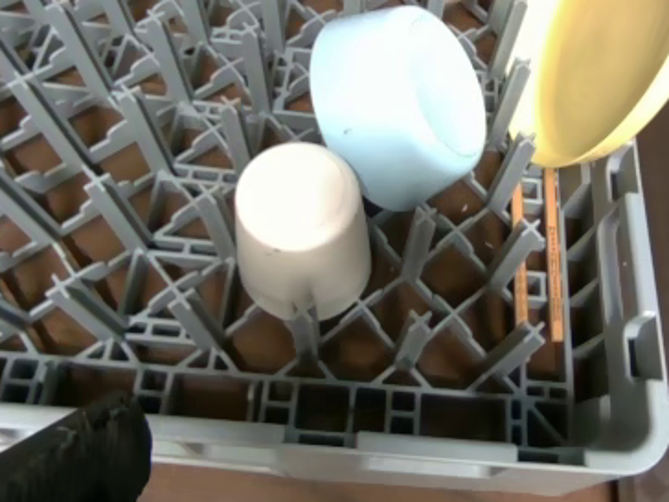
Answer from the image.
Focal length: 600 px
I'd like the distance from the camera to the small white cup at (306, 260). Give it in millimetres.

approximately 274 mm

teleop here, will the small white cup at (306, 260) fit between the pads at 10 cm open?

yes

